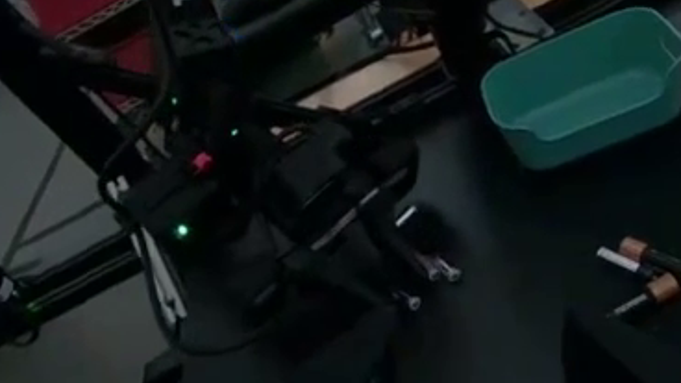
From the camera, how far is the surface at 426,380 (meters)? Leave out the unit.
0.399

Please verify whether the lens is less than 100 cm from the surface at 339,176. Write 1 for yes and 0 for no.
1

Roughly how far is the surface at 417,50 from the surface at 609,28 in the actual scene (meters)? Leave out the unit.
0.280

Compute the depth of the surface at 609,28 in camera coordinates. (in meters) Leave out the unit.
0.502

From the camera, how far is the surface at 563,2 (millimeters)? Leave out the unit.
654

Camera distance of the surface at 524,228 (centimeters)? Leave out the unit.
45.3

